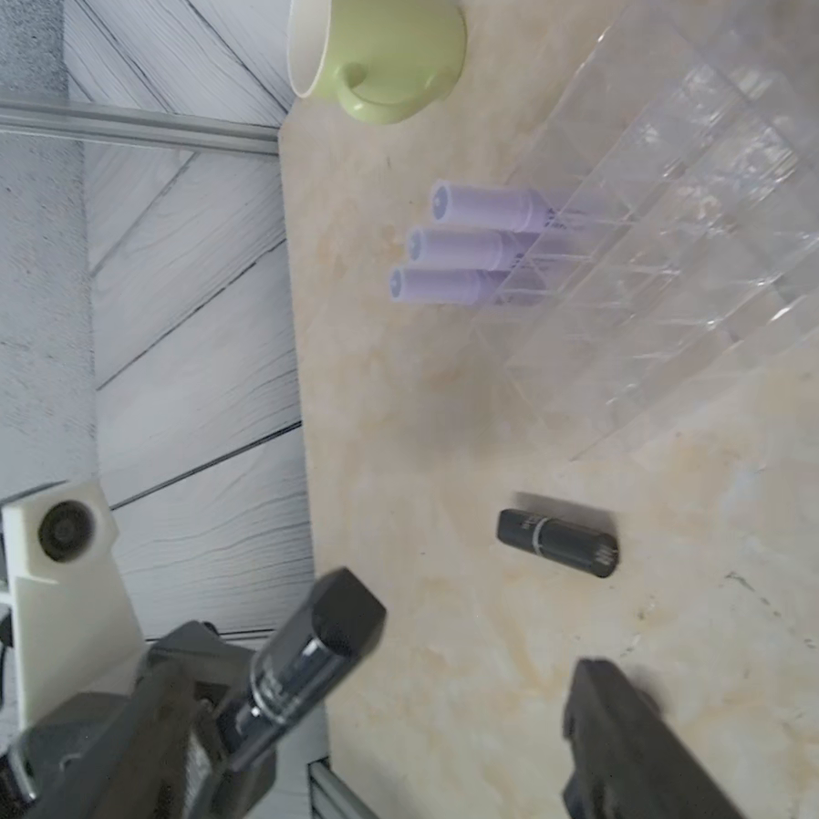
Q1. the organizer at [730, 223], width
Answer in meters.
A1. About 0.194 meters, judging by the image.

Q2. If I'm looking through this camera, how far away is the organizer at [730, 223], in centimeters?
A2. Depth: 23.9 centimeters.

